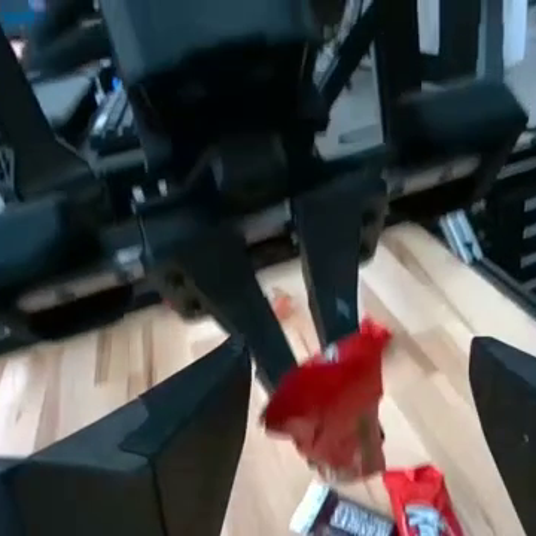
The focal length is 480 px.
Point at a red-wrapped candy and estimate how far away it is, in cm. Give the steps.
Pixel: (422, 505)
Endpoints: (393, 511), (448, 496)
Apparent span = sqrt((448 - 393)^2 + (511 - 496)^2) = 57 px
Physical span ≈ 3.2 cm
Distance from the camera = focal length * physical span / apparent span = 480 * 3.2 / 57 = 26.9 cm
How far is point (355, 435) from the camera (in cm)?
12.5
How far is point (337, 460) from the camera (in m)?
0.126
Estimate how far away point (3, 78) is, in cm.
38.4
